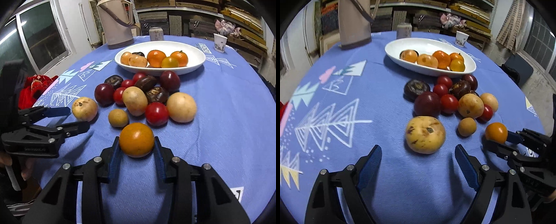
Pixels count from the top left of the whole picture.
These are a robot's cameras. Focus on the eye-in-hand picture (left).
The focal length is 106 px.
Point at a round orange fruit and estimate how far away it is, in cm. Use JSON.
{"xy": [136, 140], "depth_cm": 10.1}
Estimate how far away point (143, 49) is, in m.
0.337
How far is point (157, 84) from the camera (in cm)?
20.8
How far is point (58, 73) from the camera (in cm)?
101.7
